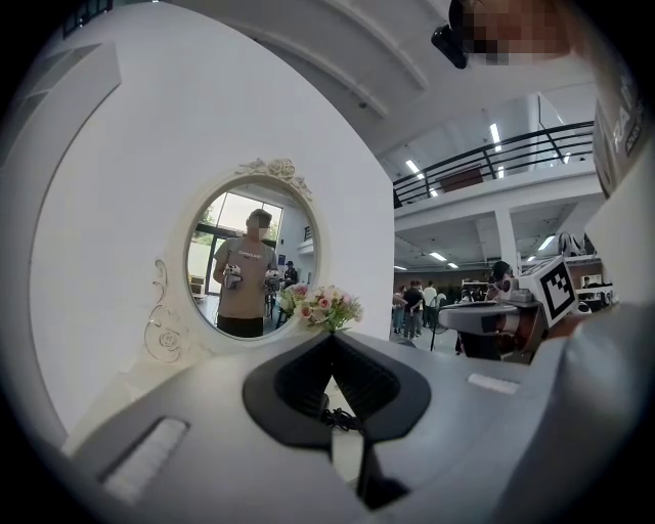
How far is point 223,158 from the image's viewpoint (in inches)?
16.03

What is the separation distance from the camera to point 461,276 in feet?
14.143

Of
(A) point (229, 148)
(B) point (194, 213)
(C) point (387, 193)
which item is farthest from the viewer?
(C) point (387, 193)

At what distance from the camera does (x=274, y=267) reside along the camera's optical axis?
1.741ft

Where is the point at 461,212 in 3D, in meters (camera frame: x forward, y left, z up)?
(1.966, -2.110, 0.747)

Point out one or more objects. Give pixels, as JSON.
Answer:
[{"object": "mirror", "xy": [252, 256]}]

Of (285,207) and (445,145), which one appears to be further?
(445,145)

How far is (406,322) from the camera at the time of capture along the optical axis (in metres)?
4.073

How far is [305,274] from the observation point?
59.1cm

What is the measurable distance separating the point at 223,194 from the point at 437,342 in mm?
4691

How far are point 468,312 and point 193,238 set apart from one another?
0.615 metres

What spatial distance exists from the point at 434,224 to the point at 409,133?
2696 millimetres

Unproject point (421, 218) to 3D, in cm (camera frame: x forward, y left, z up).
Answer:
(258.2, -172.2, 75.8)

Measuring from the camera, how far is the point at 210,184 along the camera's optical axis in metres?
0.381

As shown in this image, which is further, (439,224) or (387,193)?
(439,224)

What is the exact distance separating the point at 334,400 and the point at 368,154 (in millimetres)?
1381

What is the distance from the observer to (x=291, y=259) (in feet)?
1.862

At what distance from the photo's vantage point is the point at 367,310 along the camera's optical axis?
31.53 inches
